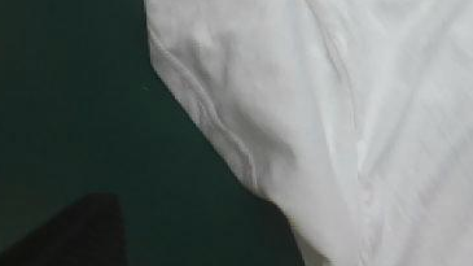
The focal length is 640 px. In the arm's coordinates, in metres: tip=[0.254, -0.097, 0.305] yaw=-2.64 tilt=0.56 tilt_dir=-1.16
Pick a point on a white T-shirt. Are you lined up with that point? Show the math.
White T-shirt: pixel (468, 26)
Going straight down, the gripper lands at: (315, 213)
Error right in the picture ≈ 0.089 m
Error up in the picture ≈ 0.100 m
Picture right, in the arm's axes = (cos(yaw), sin(yaw)) = (cos(-2.64), sin(-2.64)) = (-0.877, -0.481)
Picture up, in the arm's axes = (-sin(yaw), cos(yaw)) = (0.481, -0.877)
Move = error right × picture right + error up × picture up = 0.089 × (-0.877, -0.481) + 0.100 × (0.481, -0.877) = (-0.030, -0.131) m
Goal = tip + move = (0.254, -0.097) + (-0.030, -0.131) = (0.224, -0.228) m
Distance to move = √((-0.030)² + (-0.131)²) = 0.134 m
Lined up (within 0.02 m)? 0.134 ≥ 0.02, so no
